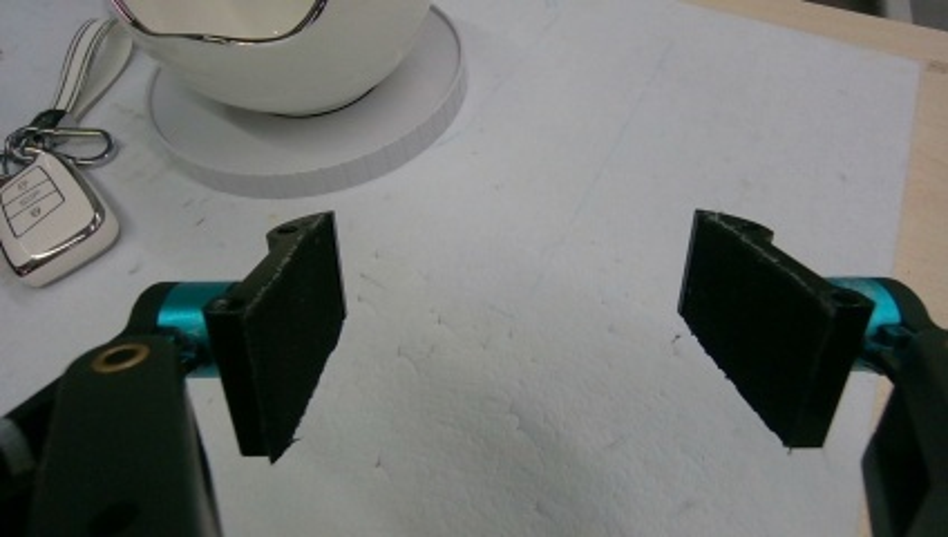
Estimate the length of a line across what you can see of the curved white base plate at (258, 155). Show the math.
Actual span ≈ 14.7 cm
Edges: (169, 148), (463, 81)
Span in pixels = √((463 - 169)² + (148 - 81)²) = 302 px
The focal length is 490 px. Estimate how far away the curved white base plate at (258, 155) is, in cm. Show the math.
Distance from the camera = focal length · actual span / span in pixels = 490 · 14.7 / 302 = 23.9 cm
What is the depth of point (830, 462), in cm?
15.2
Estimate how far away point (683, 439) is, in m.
0.16
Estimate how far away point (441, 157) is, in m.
0.24
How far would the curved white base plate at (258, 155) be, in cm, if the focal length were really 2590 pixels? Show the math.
Distance from the camera = focal length · actual span / span in pixels = 2590 · 14.7 / 302 = 126.1 cm
